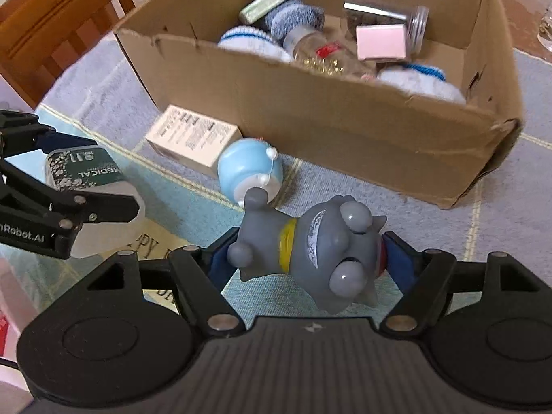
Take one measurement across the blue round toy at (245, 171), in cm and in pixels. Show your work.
Actual span ≈ 4.3 cm
Edges: (218, 178), (282, 163)
Span in the image = √((282 - 218)² + (178 - 163)²) = 66 px
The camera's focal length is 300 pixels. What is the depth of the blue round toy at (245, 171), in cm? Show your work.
Distance from the camera = focal length × actual span / span in the image = 300 × 4.3 / 66 = 19.5 cm
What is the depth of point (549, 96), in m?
0.265
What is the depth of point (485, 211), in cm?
20.3
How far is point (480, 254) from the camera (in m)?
0.187
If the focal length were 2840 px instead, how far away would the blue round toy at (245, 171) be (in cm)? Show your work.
Distance from the camera = focal length × actual span / span in the image = 2840 × 4.3 / 66 = 185.0 cm
